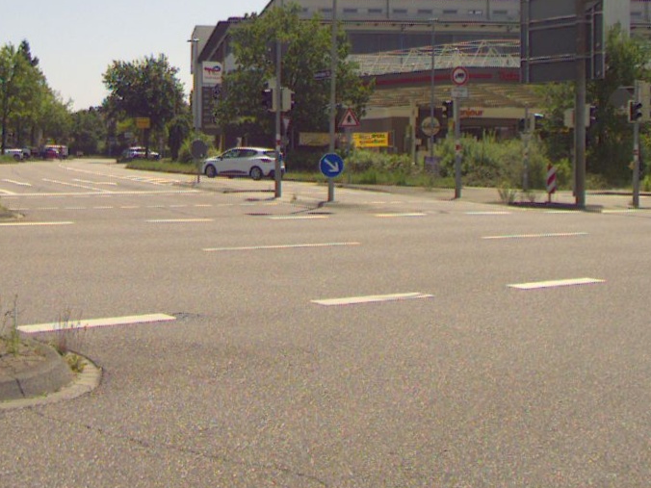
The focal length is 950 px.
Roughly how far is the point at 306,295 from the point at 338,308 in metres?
0.69

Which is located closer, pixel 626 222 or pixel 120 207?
pixel 120 207

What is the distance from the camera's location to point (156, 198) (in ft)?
69.6

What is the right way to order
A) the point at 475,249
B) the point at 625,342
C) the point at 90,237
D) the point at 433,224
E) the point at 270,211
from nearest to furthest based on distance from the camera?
the point at 625,342, the point at 90,237, the point at 475,249, the point at 433,224, the point at 270,211

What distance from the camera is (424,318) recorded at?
845 centimetres

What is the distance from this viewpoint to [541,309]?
936cm

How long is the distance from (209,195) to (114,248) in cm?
1110

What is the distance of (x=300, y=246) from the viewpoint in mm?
12983

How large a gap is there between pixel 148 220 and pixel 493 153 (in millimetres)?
34357

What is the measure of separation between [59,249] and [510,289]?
5163mm

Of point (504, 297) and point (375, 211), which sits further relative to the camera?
point (375, 211)

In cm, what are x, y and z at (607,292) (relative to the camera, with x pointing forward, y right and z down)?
(1062, 273, 43)

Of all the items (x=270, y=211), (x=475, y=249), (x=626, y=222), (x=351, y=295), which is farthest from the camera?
(x=626, y=222)

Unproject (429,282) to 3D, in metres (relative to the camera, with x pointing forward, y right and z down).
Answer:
(10.58, 1.01, 0.37)

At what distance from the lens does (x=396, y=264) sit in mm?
11962

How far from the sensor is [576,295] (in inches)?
407

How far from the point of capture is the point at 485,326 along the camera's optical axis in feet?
27.3

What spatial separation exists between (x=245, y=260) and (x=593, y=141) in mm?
40967

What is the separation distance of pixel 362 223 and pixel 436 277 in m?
6.13

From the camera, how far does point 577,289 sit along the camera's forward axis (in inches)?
420

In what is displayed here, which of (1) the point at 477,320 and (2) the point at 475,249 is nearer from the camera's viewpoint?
(1) the point at 477,320

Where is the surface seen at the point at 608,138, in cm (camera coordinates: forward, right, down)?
(4953, 1302, -505)

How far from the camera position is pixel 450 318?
28.2 ft
